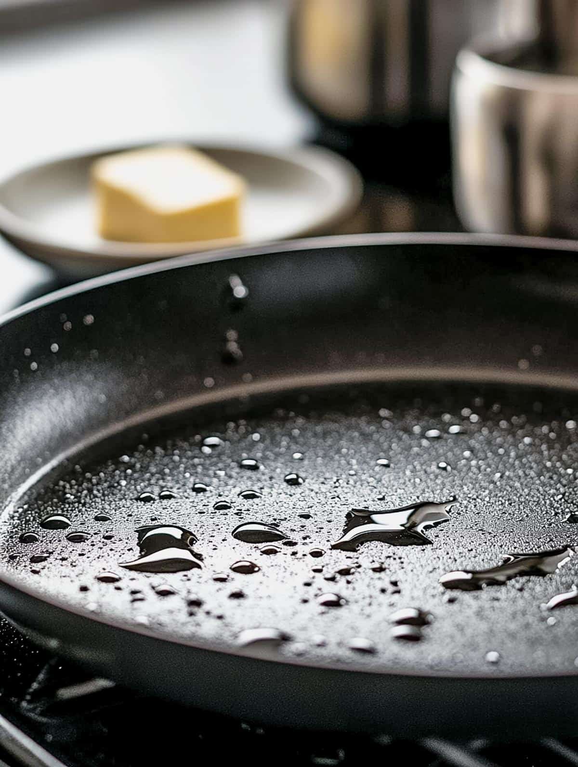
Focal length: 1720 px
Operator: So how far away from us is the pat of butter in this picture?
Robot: 32.0 inches
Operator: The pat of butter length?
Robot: 2.8 inches
